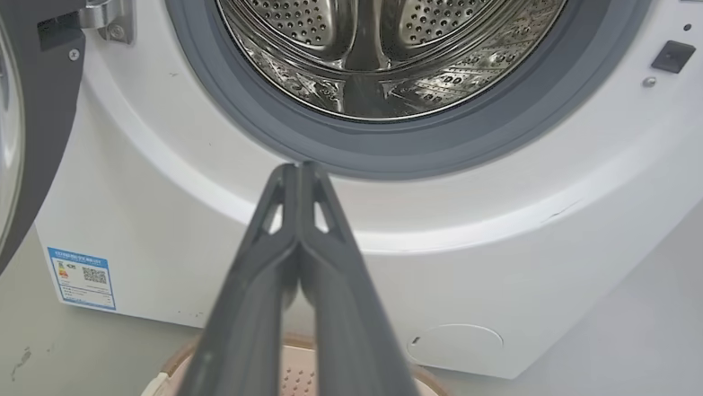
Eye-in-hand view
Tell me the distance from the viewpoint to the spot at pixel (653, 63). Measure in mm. The spot at pixel (653, 63) sits about 341 mm away.
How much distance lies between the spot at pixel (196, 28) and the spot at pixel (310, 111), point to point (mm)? My estimate is 152 mm.
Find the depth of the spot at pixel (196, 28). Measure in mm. It's roughly 317 mm from the lens.
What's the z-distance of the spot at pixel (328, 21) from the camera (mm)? Maybe 700 mm.
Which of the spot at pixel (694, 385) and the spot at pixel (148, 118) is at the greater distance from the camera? That would be the spot at pixel (694, 385).
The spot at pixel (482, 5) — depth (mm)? The camera is 697 mm from the spot at pixel (482, 5).
